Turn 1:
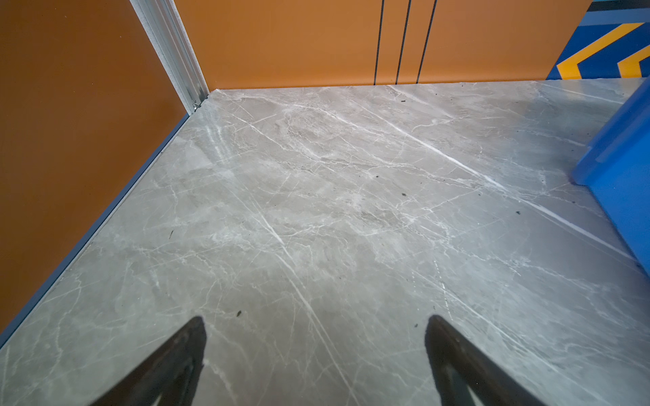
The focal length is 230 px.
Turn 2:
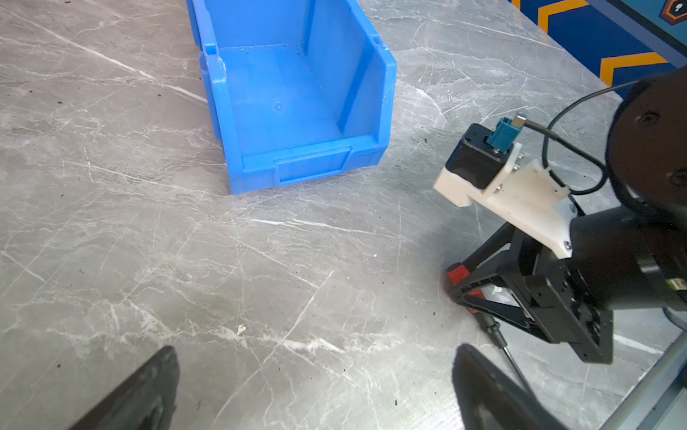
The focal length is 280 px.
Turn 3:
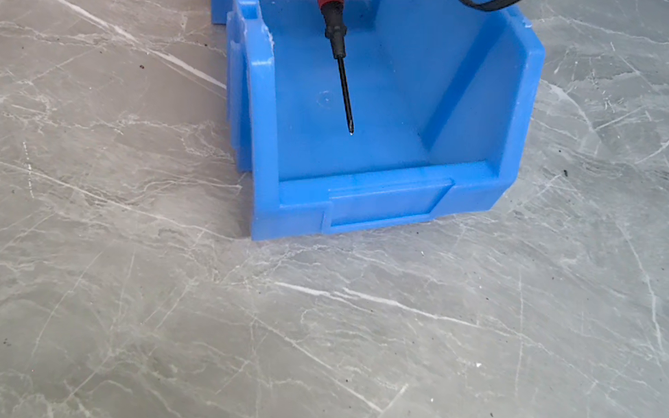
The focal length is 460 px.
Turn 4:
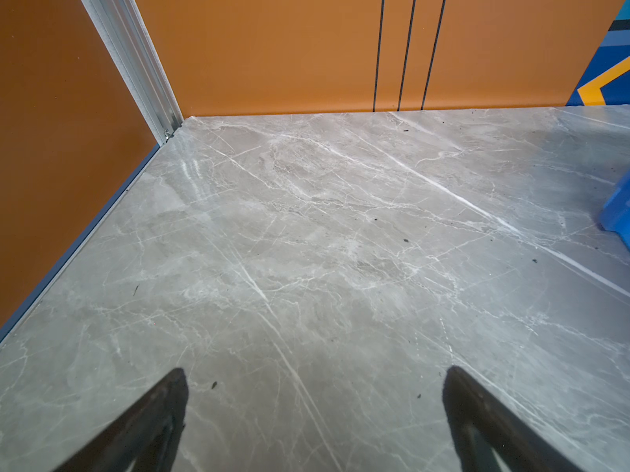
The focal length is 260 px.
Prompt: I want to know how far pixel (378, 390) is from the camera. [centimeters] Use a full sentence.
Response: From where the picture was taken, pixel (378, 390) is about 16.1 cm away.

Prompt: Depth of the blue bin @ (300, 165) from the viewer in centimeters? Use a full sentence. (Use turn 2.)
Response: In camera coordinates, the blue bin @ (300, 165) has a depth of 25.7 cm.

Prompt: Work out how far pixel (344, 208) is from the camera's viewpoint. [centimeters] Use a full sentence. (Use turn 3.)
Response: The z-distance from the camera to pixel (344, 208) is 24.9 cm.

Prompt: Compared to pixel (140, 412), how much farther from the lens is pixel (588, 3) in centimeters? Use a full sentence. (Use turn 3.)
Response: Behind pixel (140, 412), at a greater camera distance, sits pixel (588, 3), by 27.1 cm.

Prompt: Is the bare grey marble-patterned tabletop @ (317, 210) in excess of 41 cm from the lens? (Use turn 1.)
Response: no

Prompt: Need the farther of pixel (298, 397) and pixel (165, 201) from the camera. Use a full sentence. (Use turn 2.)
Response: Of pixel (298, 397) and pixel (165, 201), the more distant from the viewpoint is pixel (165, 201).

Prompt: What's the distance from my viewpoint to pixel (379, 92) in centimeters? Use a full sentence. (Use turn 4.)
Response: Pixel (379, 92) lies at roughly 40.5 cm from the camera.

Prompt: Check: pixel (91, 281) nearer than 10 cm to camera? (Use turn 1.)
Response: no

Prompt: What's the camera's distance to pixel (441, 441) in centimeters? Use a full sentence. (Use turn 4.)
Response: Pixel (441, 441) sits 14.2 cm from the camera.

